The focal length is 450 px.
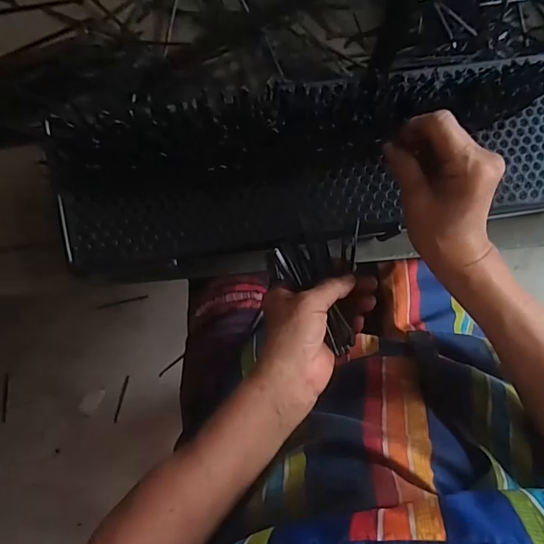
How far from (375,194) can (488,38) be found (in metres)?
0.240

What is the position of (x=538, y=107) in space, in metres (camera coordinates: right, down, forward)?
(0.267, -0.161, 0.428)

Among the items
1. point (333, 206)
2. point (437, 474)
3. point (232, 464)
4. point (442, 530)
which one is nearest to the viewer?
point (442, 530)

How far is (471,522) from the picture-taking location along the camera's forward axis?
22.0cm

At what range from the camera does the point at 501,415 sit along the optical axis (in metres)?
0.359

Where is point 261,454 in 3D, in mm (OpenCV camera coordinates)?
(-6, 142, 336)

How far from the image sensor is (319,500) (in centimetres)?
29.6

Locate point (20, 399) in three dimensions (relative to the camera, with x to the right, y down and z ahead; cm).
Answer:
(-53.2, 28.6, 102.4)

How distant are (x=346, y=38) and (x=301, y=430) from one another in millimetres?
430

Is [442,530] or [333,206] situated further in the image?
[333,206]

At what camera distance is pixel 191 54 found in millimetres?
524

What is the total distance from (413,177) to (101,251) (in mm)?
288

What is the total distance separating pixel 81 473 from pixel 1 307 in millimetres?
390

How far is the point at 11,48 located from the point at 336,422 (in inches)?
20.29

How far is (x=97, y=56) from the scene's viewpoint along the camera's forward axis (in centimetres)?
53.5

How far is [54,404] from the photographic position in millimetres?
970

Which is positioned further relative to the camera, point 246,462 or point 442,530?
point 246,462

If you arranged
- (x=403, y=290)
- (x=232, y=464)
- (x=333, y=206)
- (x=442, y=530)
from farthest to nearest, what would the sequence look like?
1. (x=403, y=290)
2. (x=333, y=206)
3. (x=232, y=464)
4. (x=442, y=530)

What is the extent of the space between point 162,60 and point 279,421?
1.326 ft

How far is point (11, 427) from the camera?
101.6 cm

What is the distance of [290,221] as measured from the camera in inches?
16.66

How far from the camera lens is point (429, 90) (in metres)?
0.390

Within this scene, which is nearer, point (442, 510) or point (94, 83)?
point (442, 510)
